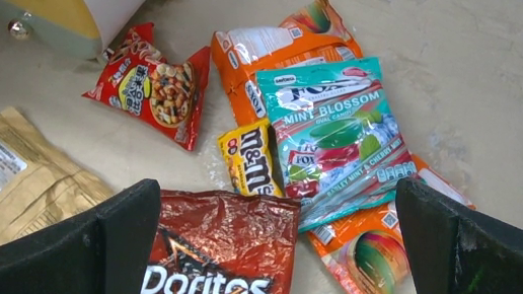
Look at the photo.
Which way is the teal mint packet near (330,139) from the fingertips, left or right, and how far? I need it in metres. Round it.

Probably 0.05 m right.

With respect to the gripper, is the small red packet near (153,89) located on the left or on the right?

Easy: left.

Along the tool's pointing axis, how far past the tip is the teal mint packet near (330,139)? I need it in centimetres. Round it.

16 cm ahead.

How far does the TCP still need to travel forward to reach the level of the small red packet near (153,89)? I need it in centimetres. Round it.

Approximately 22 cm.

